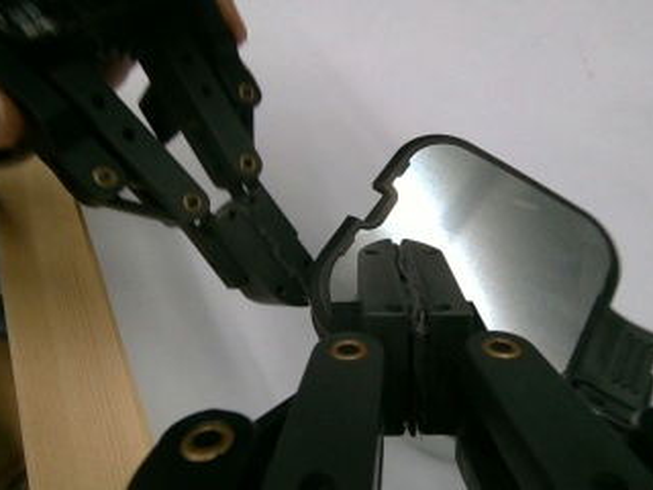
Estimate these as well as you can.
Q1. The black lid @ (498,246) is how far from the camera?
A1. 12.9 centimeters

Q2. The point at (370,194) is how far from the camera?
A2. 24.8 centimeters

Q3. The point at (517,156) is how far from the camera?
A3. 25.2 centimeters

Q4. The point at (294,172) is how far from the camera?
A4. 26.0 centimeters

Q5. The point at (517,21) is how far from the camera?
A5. 30.9 centimeters

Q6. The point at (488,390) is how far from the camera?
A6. 6.1 centimeters

